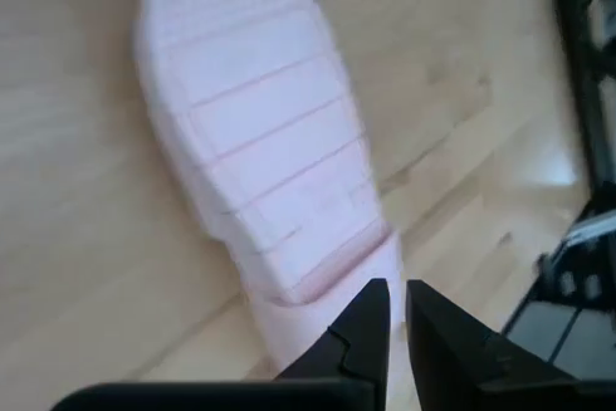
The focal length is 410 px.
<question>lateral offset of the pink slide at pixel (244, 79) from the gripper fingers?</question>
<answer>Something like 6.6 centimeters to the left.</answer>
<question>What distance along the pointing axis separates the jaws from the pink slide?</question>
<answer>About 10.4 centimeters.</answer>
